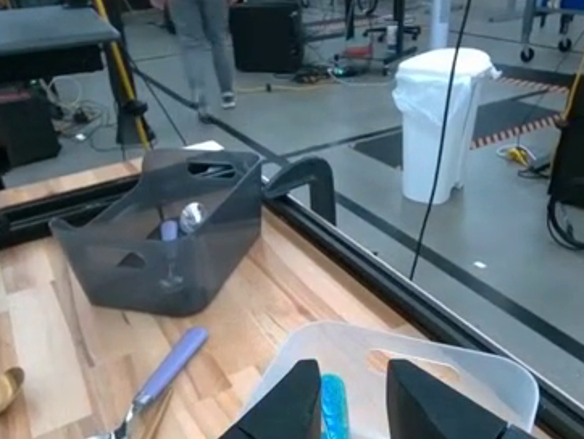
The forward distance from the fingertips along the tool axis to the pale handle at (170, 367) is 26.0 cm.
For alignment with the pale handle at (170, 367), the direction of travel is left.
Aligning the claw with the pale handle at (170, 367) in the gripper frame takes 12.2 cm to the left and 14.4 cm down.
